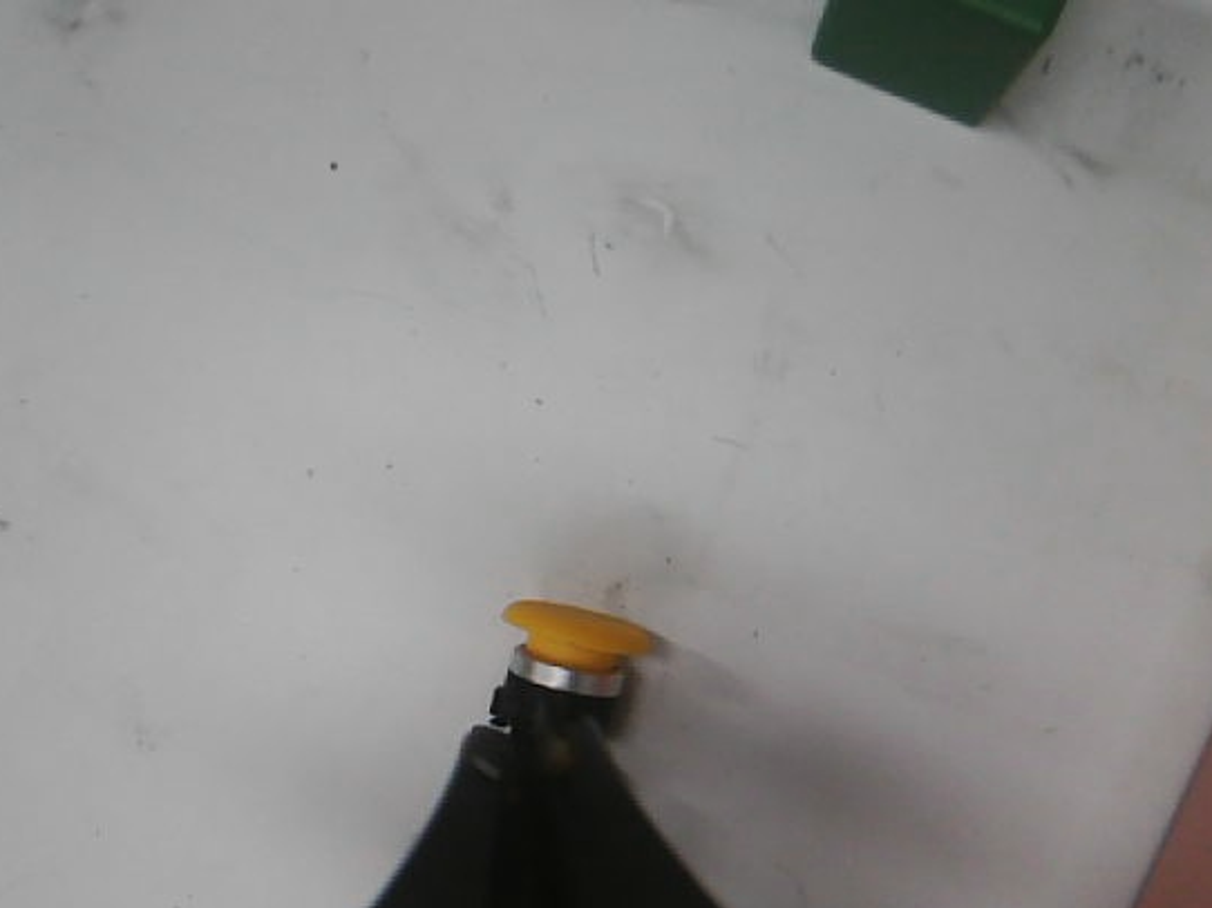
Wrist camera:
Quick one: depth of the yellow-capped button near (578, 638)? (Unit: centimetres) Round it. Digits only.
26
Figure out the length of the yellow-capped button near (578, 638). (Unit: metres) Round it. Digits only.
0.03
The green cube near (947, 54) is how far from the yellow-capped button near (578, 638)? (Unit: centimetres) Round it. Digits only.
17
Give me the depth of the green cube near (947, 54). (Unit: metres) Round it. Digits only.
0.27
